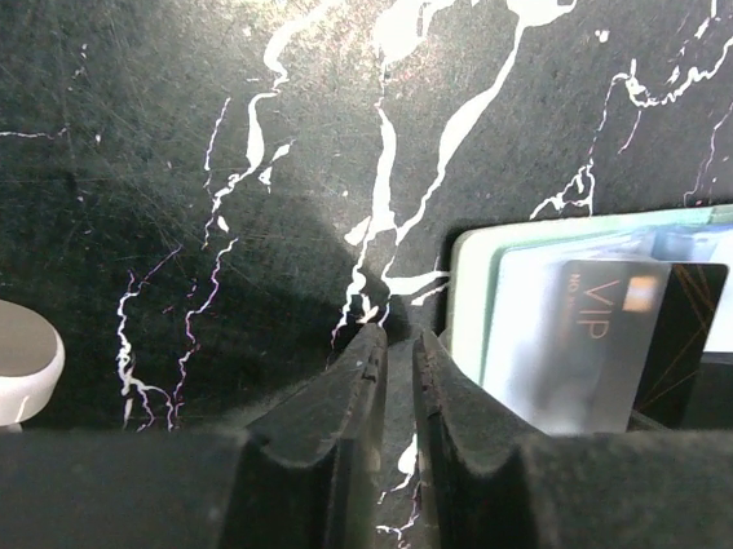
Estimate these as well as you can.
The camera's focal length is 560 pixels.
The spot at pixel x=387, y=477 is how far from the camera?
Maybe 17.3 centimetres.
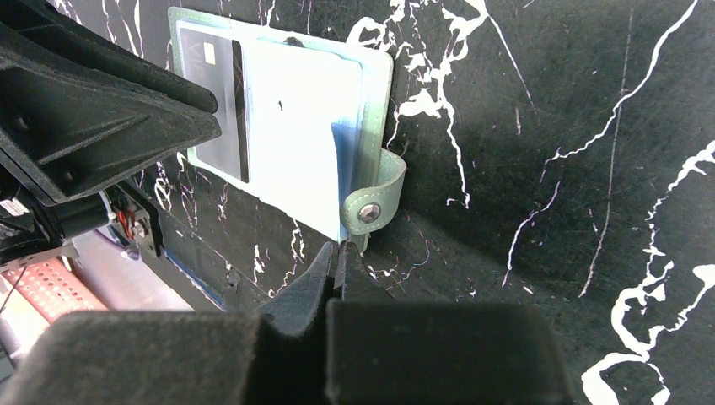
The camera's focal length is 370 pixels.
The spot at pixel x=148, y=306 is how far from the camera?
Maybe 52.9 centimetres.
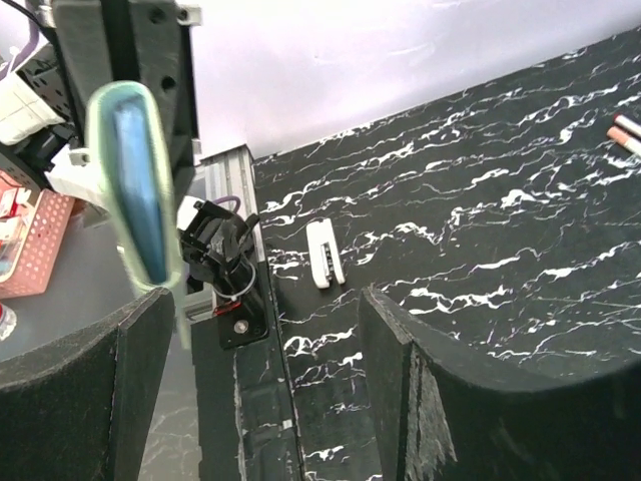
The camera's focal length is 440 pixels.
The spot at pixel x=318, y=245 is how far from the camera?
Maybe 60.6 centimetres.
